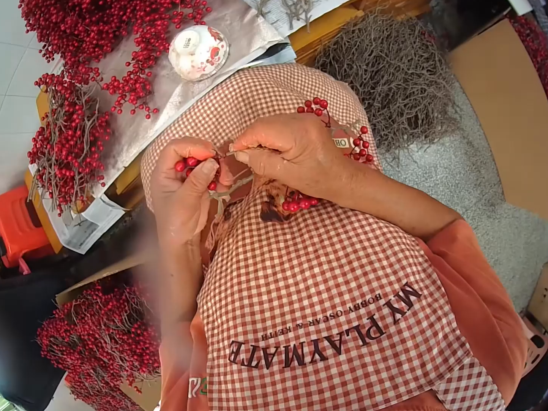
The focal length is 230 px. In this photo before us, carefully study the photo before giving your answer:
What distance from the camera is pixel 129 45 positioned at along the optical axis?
1.194 ft

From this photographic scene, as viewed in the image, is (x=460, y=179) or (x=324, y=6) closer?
(x=324, y=6)

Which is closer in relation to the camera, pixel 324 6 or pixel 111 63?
pixel 324 6

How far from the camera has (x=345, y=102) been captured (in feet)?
1.633

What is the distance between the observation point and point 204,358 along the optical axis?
192mm

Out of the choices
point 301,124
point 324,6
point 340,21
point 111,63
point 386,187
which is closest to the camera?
point 301,124

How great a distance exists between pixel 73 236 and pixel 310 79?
1005 millimetres

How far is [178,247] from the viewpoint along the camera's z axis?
25.2cm

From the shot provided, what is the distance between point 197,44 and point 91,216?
69.5cm

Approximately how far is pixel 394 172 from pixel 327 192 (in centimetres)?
75.1

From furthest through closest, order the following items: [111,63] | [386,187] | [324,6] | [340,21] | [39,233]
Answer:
1. [39,233]
2. [340,21]
3. [111,63]
4. [324,6]
5. [386,187]

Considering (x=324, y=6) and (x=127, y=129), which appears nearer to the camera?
(x=324, y=6)

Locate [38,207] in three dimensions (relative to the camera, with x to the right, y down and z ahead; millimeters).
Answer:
(-1111, 21, 684)

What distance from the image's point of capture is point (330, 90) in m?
0.482

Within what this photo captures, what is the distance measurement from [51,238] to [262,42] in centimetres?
113.9

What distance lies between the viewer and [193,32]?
0.298 meters

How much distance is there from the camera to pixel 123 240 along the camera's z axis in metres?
1.107

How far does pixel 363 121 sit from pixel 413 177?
476mm

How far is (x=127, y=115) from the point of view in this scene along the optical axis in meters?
0.398

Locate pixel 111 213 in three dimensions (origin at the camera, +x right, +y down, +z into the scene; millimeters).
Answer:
(-557, 30, 663)

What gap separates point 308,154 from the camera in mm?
194

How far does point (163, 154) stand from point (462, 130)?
3.750ft

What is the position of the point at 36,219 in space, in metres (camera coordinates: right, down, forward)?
(-1.159, 0.085, 0.694)
